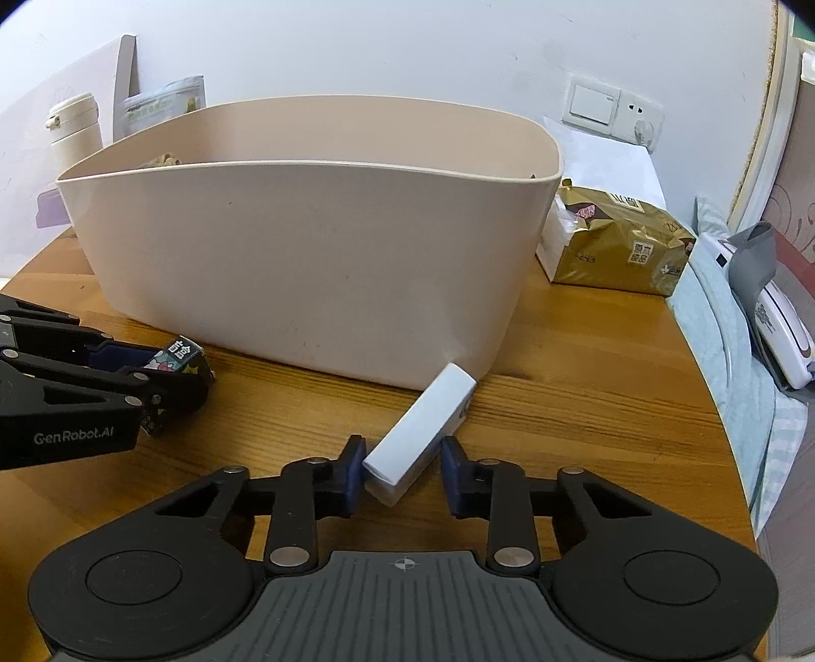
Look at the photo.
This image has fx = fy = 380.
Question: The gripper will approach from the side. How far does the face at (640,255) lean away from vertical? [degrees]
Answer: 2

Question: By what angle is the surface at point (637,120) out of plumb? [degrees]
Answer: 6

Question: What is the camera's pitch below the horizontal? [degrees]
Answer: 42

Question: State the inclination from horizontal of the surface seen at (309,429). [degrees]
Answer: 0

